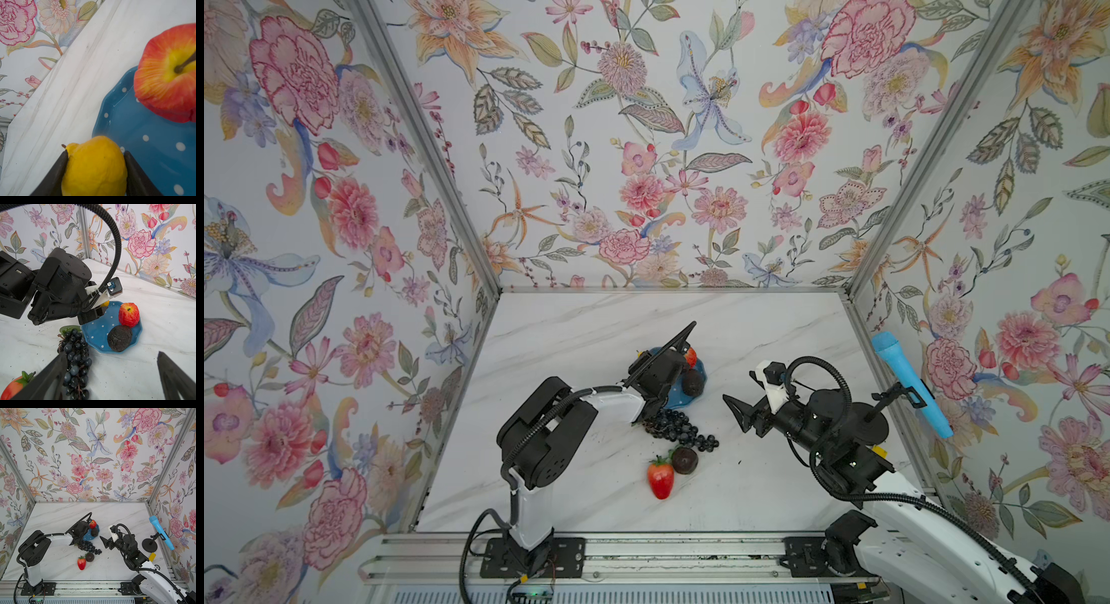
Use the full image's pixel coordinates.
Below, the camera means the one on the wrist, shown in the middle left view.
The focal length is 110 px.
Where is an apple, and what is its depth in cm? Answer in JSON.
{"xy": [128, 314], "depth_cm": 32.6}
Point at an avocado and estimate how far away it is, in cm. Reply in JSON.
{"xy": [119, 338], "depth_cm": 27.8}
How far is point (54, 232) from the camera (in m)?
0.664
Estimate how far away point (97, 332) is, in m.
0.356
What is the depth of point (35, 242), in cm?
61.6
